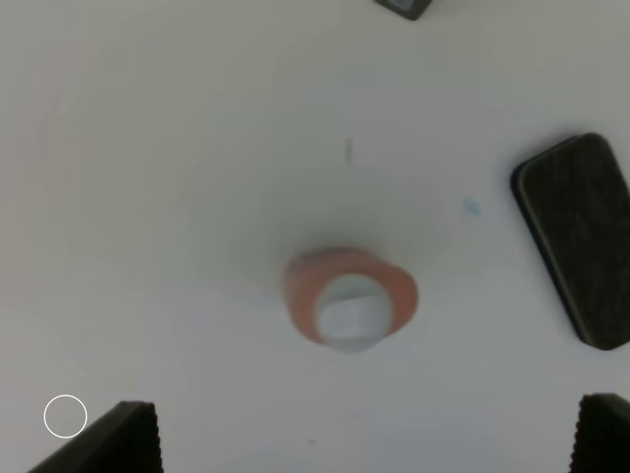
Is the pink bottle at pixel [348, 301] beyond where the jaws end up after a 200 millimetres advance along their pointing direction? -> no
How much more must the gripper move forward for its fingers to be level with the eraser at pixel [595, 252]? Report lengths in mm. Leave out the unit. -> 221
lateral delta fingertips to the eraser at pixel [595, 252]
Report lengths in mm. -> right by 130
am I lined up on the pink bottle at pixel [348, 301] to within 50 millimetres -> yes
